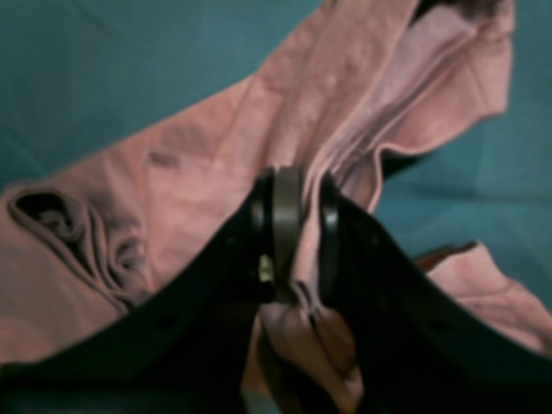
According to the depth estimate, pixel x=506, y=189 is 13.7 centimeters from the camera.
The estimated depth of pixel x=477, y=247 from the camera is 14.2 centimeters.
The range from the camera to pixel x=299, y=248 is 9.2 centimeters.
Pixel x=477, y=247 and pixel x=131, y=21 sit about 23.3 centimeters from each other.
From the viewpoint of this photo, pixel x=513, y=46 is 12.6 centimeters away.
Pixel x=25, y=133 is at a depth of 25.6 centimeters.
